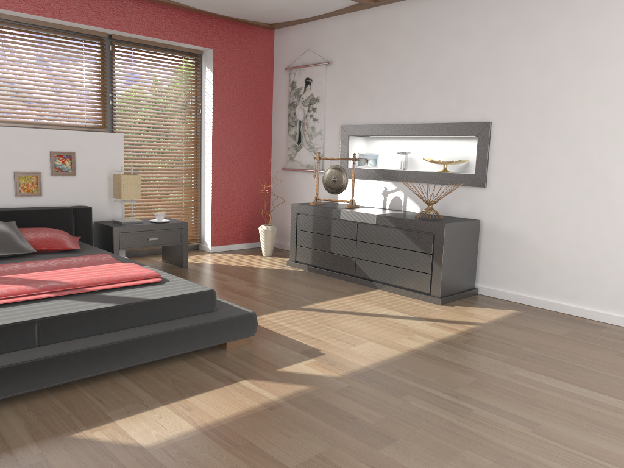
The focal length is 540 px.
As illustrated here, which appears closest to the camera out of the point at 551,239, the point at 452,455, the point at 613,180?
the point at 452,455

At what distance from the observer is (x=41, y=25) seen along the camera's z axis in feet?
15.0

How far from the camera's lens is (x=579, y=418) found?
2.28m

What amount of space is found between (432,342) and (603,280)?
1429mm

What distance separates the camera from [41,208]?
4319 millimetres

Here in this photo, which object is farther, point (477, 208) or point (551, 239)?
point (477, 208)

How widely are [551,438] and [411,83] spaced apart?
337 centimetres

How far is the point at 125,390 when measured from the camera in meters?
2.39

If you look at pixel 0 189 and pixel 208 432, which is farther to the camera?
pixel 0 189

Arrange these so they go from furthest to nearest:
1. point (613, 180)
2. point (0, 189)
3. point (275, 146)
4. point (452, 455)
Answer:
point (275, 146), point (0, 189), point (613, 180), point (452, 455)

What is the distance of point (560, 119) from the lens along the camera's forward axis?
383 cm

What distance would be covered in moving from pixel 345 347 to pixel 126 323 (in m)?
1.18

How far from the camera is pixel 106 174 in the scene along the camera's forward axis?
4.81 meters

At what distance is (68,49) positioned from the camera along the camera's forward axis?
4.77m

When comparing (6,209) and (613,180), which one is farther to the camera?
(6,209)

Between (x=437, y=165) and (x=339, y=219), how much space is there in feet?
3.39

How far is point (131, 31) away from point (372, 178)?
258cm

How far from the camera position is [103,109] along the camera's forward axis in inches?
197

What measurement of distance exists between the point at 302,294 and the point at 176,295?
150 centimetres

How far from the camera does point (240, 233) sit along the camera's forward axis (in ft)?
19.8

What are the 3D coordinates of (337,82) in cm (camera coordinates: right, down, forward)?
(26, -150, 536)

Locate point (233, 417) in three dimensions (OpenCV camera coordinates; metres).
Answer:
(-0.32, 0.74, 2.19)

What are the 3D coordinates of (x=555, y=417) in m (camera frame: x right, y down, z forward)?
(1.03, 0.78, 2.28)
